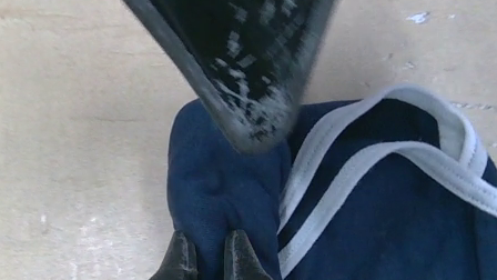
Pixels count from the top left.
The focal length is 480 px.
How much approach distance remains between the fingertips and the underwear at pixel <376, 213>? 1.2 cm
Where is the underwear at pixel <376, 213> left-right relative to the gripper fingers, and how far? right 5.4 cm
